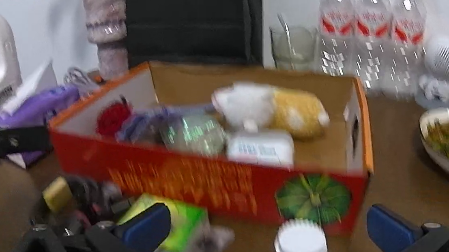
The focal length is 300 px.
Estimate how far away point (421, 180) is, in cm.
31.1
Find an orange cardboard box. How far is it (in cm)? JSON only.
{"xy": [204, 179], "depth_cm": 24.3}
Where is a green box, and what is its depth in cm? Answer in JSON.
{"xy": [181, 226], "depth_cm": 22.7}
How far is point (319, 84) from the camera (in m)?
0.41
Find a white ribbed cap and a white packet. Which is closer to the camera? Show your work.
White ribbed cap: at (301, 246), depth ≈ 21.6 cm
White packet: at (261, 149), depth ≈ 28.3 cm
Comparison: 21.6 < 28.3
Answer: white ribbed cap
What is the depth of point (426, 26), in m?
0.49
